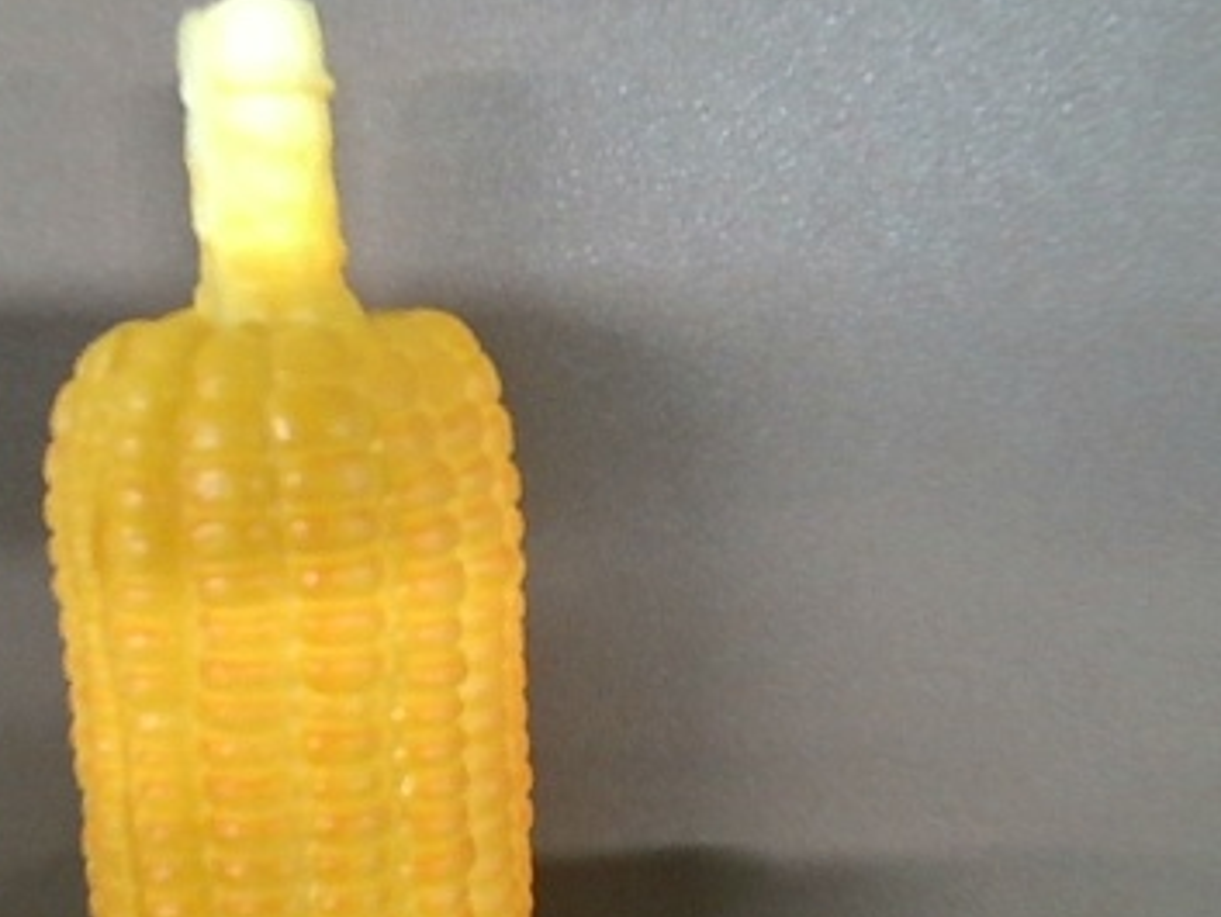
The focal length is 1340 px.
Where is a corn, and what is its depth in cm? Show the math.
Position in the image: (281, 482)
Endpoints: (68, 656), (521, 642)
Apparent span = √((521 − 68)² + (656 − 642)²) = 453 px
Real span ≈ 4.5 cm
Depth = focal length × real span ÷ apparent span = 1340 × 4.5 ÷ 453 = 13.3 cm
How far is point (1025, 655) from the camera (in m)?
0.160
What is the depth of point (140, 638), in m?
0.125
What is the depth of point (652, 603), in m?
0.160
